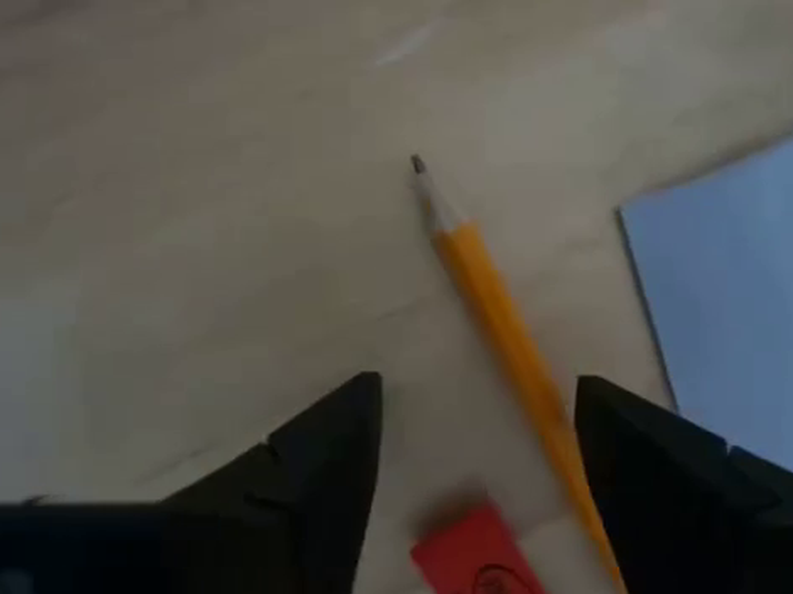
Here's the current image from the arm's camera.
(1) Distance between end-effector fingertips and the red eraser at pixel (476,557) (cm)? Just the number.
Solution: 3.3
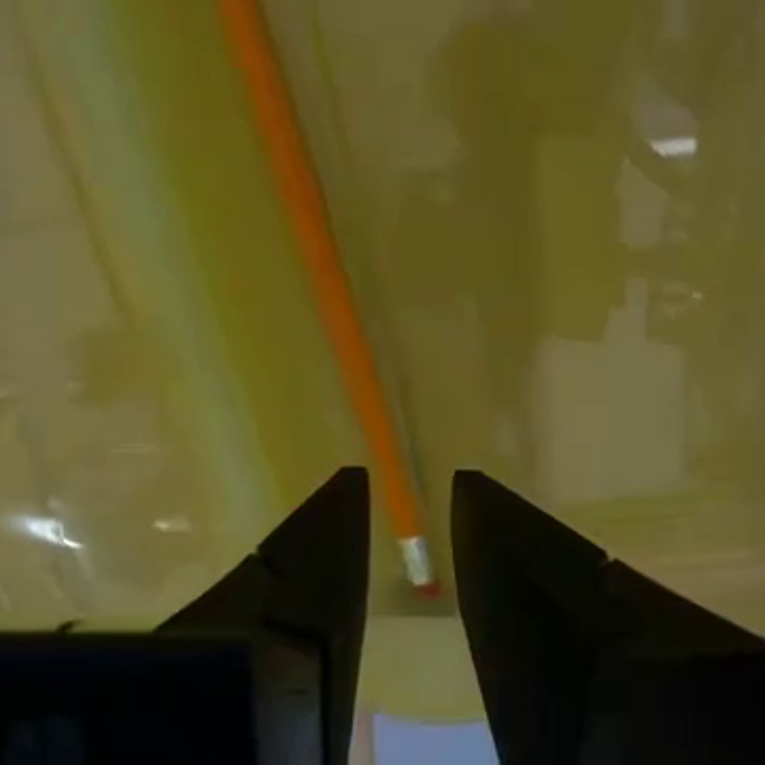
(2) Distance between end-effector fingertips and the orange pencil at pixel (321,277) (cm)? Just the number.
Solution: 6.7
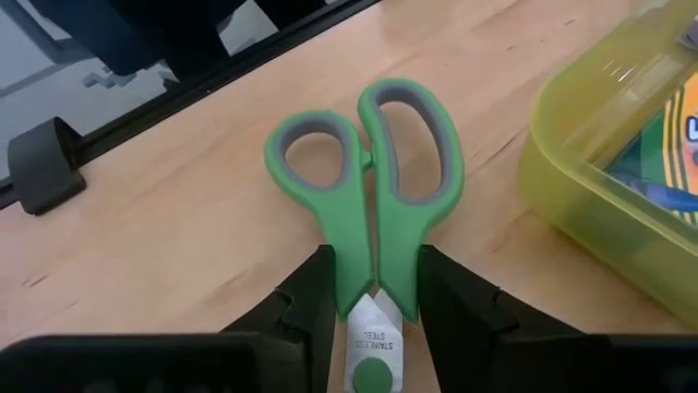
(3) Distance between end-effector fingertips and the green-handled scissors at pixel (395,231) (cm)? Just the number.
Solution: 1.4
